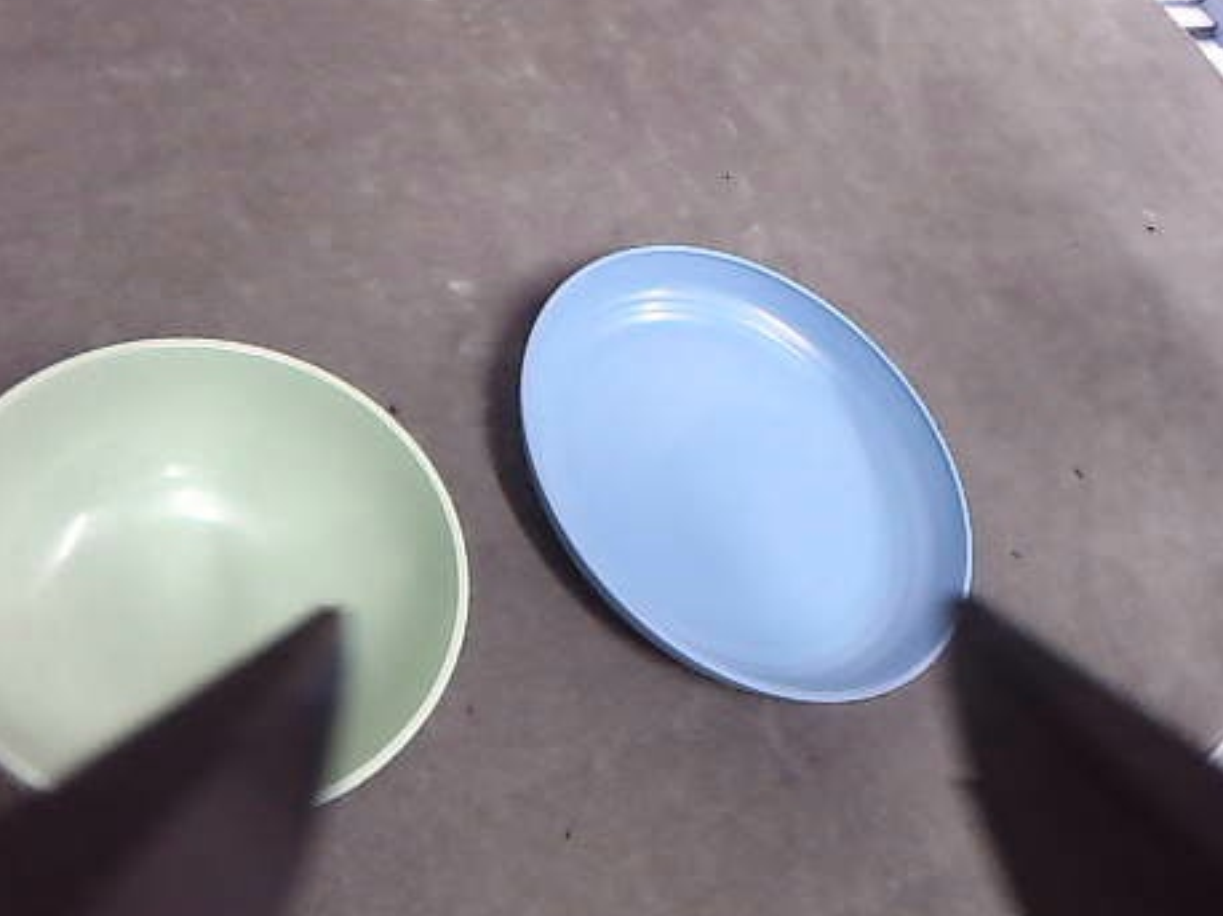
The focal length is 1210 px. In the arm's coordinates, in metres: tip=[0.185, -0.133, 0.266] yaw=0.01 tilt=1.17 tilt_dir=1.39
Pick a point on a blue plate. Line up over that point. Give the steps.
Blue plate: at (746, 474)
Where the gripper would land: below the image
Gap right in the image ≈ 0.148 m
Gap up in the image ≈ 0.235 m
Image right, in the arm's axes = (cos(yaw), sin(yaw)) = (cos(0.01), sin(0.01)) = (1.000, 0.010)
Image up, in the arm's axes = (-sin(yaw), cos(yaw)) = (-0.010, 1.000)
Move = gap right × image right + gap up × image up = 0.148 × (1.000, 0.010) + 0.235 × (-0.010, 1.000) = (0.146, 0.236) m
New position = tip + move = (0.185, -0.133) + (0.146, 0.236) = (0.331, 0.103) m
Length of the move = √(0.146² + 0.236²) = 0.278 m
Lined up before the move (within 0.02 m)? 0.278 ≥ 0.02, so no
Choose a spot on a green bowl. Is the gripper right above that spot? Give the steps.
Green bowl: at (158, 500)
Where the gripper would land: below the image
Gap right in the image ≈ -0.058 m
Gap up in the image ≈ 0.151 m
Image right, in the arm's axes = (cos(yaw), sin(yaw)) = (cos(0.01), sin(0.01)) = (1.000, 0.010)
Image up, in the arm's axes = (-sin(yaw), cos(yaw)) = (-0.010, 1.000)
Move = gap right × image right + gap up × image up = -0.058 × (1.000, 0.010) + 0.151 × (-0.010, 1.000) = (-0.060, 0.150) m
New position = tip + move = (0.185, -0.133) + (-0.060, 0.150) = (0.125, 0.017) m
Length of the move = √((-0.060)² + 0.150²) = 0.162 m
Lined up (within 0.02 m)? 0.162 ≥ 0.02, so no
